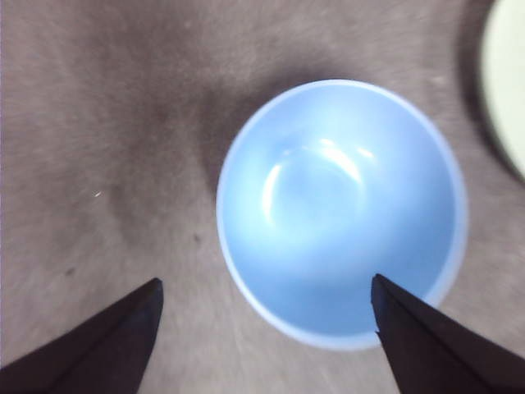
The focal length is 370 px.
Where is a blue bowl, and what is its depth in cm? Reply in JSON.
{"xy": [340, 209], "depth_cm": 24.5}
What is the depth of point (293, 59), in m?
0.251
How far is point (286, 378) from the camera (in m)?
0.241
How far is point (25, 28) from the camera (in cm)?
22.1
